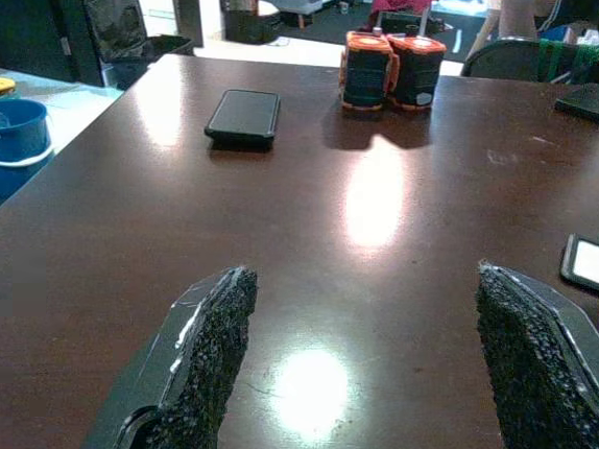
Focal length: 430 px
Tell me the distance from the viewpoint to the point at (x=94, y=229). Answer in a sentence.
The point at (x=94, y=229) appears at a camera distance of 329 mm.
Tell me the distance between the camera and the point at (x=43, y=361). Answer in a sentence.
The distance between the camera and the point at (x=43, y=361) comes out to 231 mm.
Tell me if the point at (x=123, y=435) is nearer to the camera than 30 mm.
nope
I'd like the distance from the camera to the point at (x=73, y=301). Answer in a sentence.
The point at (x=73, y=301) lies at roughly 267 mm from the camera.
